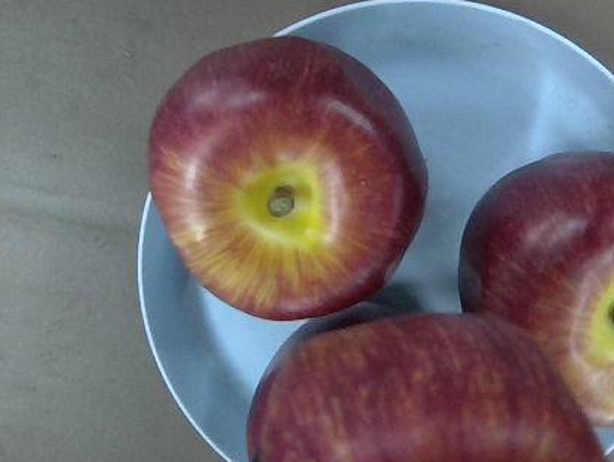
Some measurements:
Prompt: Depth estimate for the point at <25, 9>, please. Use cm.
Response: approx. 24.0 centimetres

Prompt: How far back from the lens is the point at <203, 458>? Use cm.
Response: approx. 27.6 centimetres

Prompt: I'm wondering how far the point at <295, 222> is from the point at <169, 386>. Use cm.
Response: approx. 9.8 centimetres

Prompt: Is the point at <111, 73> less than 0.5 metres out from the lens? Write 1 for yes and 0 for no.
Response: 1

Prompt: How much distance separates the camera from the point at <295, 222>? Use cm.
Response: approx. 17.5 centimetres

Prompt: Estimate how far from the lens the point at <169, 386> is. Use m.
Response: approx. 0.243 metres

